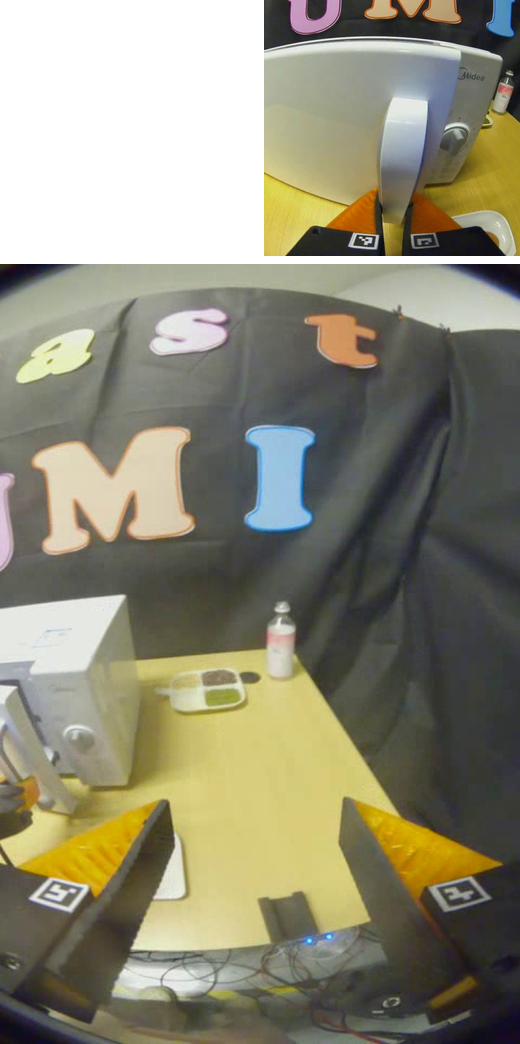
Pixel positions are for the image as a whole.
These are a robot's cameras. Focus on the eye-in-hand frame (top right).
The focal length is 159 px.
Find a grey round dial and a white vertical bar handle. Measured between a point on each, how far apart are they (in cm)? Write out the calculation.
Grey round dial: pixel (455, 135), depth ≈ 16.1 cm
White vertical bar handle: pixel (403, 155), depth ≈ 6.8 cm
Difference across the image ≈ 6.2 cm
Depth difference = 16.1 − 6.8 = 9.3 cm
Distance = √(difference across the image² + depth difference²) = √(6.2² + 9.3²) = 11.2 cm
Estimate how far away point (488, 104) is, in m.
0.149
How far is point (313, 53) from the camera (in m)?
0.069
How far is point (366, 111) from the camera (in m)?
0.087
